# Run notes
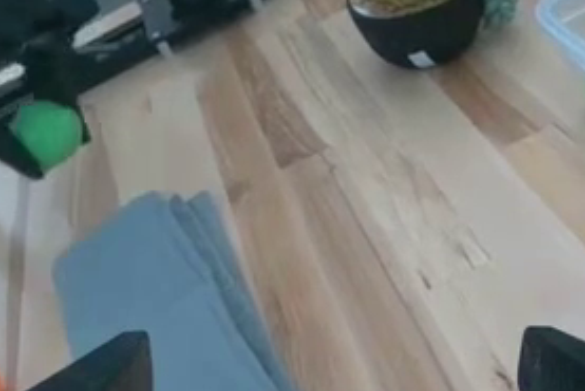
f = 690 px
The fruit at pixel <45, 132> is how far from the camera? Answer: 48 centimetres.
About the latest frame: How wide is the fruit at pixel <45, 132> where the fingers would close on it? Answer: 4 centimetres.
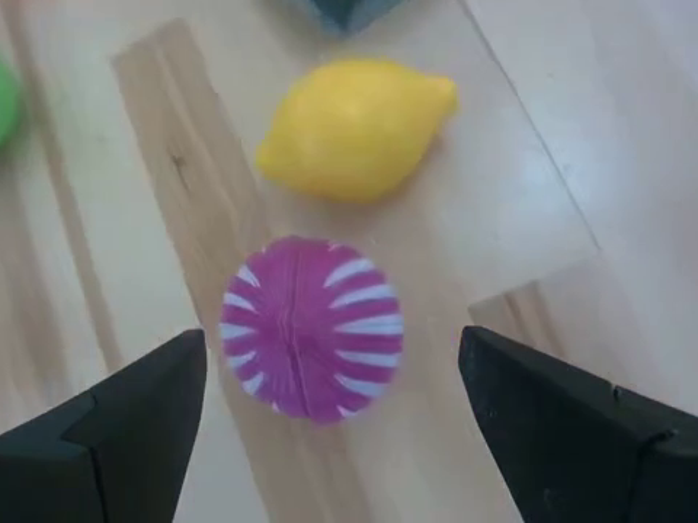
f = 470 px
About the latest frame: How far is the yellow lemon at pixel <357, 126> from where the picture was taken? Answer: 13 centimetres.
